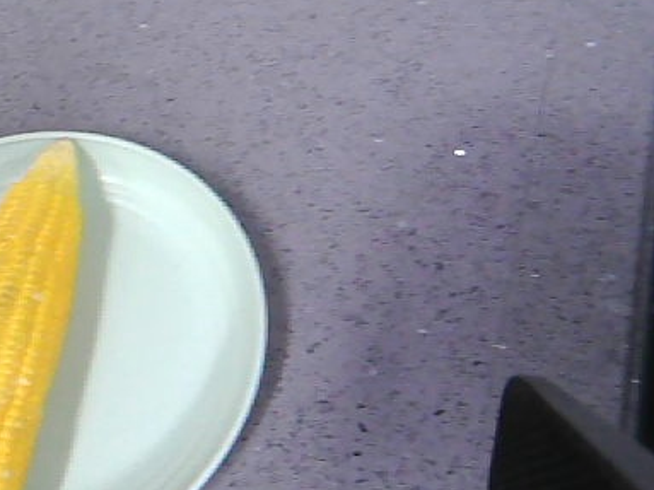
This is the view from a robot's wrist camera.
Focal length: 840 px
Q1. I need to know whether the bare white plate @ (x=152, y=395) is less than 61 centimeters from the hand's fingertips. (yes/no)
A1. Yes

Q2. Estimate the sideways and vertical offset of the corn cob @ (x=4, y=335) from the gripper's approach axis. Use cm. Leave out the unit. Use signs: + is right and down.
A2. -9.0, 8.6

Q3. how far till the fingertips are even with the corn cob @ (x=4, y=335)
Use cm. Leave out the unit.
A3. 18.7

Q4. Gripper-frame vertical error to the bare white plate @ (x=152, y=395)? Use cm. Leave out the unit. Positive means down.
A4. 12.6

